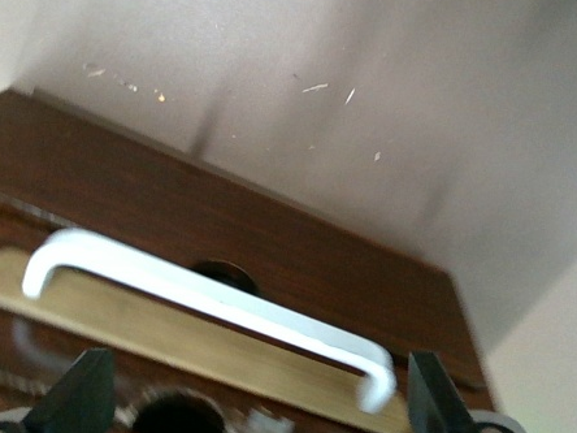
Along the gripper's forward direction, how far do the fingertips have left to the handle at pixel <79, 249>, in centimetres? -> Something like 3.6cm.
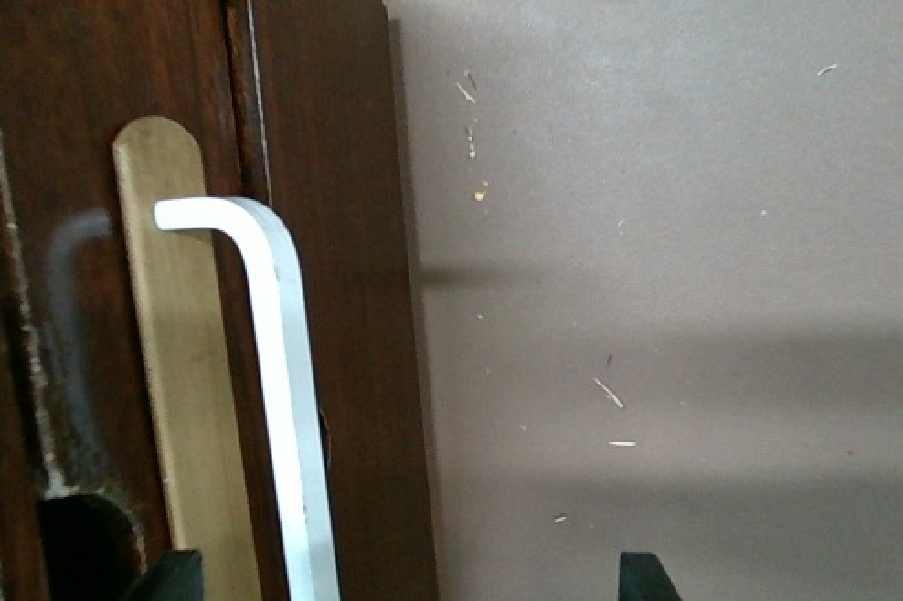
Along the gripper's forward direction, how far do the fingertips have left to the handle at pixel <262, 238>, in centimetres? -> Something like 0.8cm.
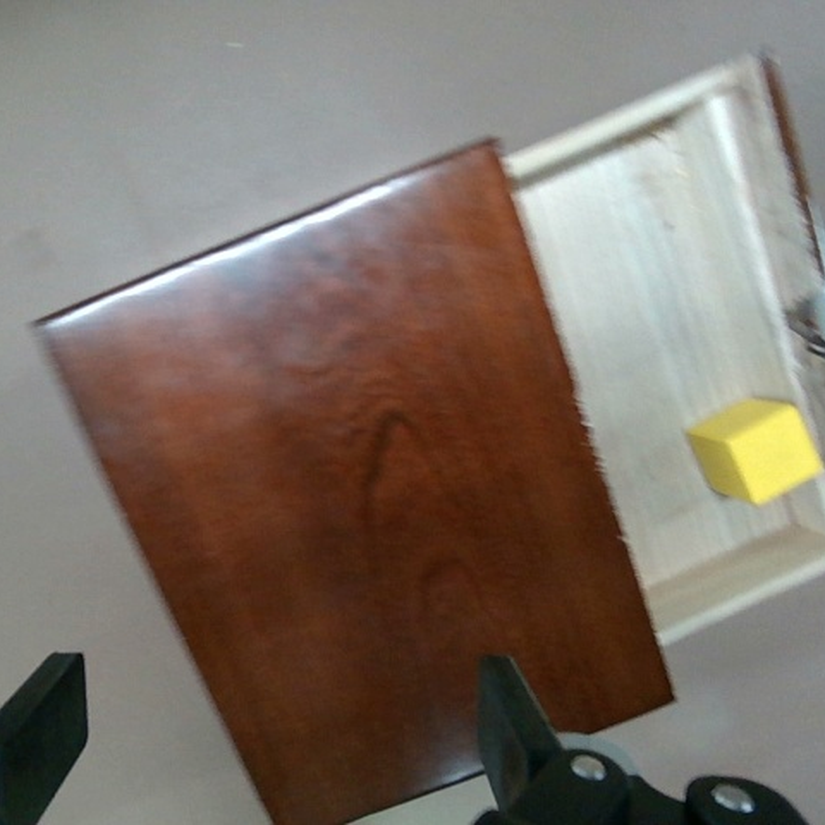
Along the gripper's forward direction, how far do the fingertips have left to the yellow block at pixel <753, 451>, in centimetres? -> Something like 25.6cm.
